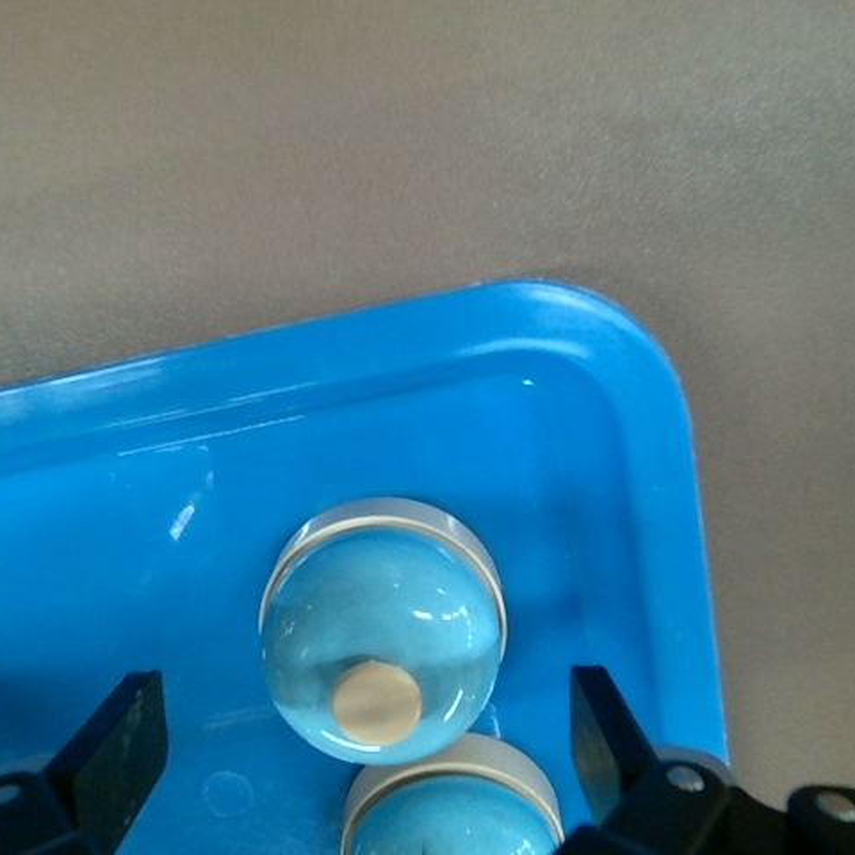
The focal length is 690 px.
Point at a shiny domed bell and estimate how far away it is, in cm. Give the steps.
Position in the image: (383, 626)
Opposite edges: (382, 499), (382, 765)
Span in the image = 765 − 499 = 266 px
True span ≈ 6.2 cm
Distance from the camera = focal length × true span / span in the image = 690 × 6.2 / 266 = 16.1 cm
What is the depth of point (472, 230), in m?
0.166
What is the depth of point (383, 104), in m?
0.160
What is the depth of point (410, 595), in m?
0.154
